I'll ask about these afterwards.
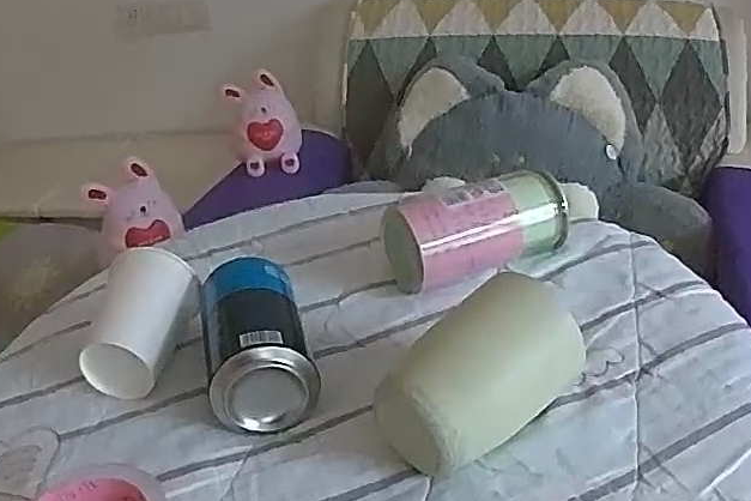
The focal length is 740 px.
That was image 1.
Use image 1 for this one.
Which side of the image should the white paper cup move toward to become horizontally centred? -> right
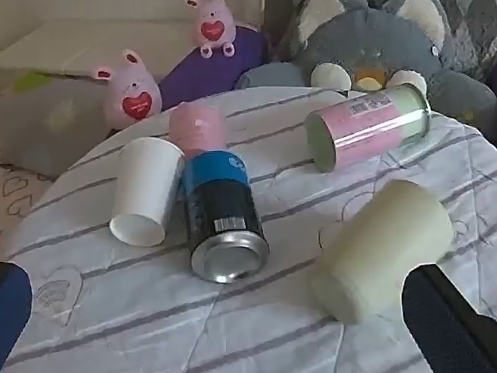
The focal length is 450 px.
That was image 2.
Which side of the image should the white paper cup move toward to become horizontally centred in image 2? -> right
